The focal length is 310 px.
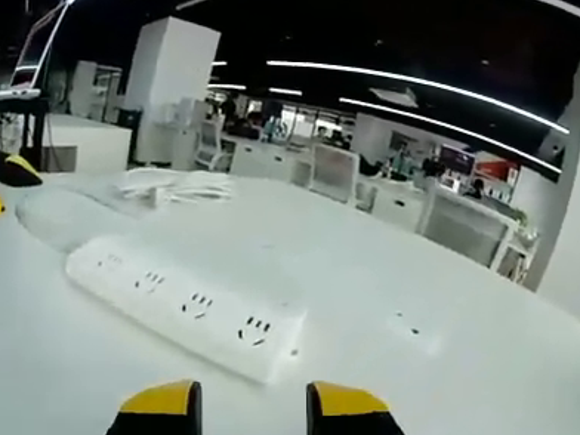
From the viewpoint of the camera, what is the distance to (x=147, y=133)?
4.237 metres

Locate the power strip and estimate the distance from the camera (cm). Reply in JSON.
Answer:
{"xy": [185, 307], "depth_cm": 21.3}

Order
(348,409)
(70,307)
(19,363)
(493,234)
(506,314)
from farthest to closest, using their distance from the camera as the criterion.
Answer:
1. (493,234)
2. (506,314)
3. (70,307)
4. (19,363)
5. (348,409)

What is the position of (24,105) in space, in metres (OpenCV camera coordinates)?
(-0.642, -0.305, 0.531)

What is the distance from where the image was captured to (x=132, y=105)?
435.4 cm

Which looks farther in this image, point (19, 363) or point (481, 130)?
point (481, 130)

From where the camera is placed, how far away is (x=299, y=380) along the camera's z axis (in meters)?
0.203

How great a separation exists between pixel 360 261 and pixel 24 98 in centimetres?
79.0

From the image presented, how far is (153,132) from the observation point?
4287mm

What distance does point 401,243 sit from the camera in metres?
0.711

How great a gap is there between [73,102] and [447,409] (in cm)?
601.5

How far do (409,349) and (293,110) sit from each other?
5209 millimetres

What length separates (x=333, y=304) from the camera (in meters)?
0.334

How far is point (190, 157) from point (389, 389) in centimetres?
386.4

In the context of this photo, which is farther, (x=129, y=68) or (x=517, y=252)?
(x=129, y=68)

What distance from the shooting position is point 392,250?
0.621 meters

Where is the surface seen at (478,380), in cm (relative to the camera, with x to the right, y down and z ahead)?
(20.1, 15.9, 24.7)

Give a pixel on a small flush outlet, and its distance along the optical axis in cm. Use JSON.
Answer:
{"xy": [415, 330], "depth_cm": 32.0}

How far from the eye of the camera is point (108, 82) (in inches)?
174.46
